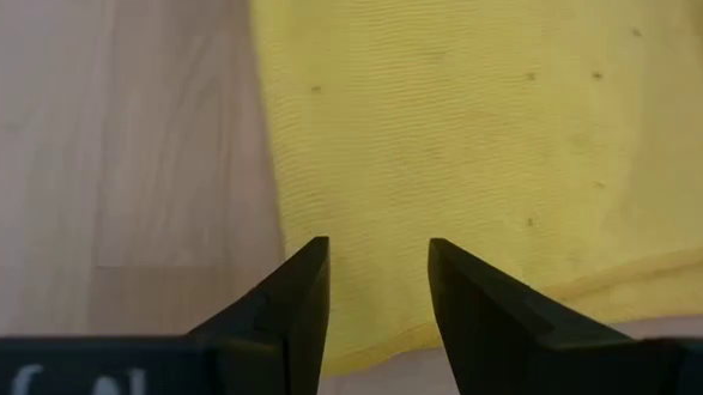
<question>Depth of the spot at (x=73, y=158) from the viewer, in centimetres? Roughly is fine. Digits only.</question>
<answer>13</answer>
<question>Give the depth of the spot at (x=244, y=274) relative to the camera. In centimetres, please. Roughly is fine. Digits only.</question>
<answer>13</answer>
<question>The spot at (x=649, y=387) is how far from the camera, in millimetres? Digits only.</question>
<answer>39</answer>
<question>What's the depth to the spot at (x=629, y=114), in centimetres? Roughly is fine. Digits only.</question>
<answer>16</answer>
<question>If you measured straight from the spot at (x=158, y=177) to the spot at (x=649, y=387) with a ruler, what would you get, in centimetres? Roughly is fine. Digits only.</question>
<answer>14</answer>
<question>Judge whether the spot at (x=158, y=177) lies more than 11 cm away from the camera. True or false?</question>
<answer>True.</answer>
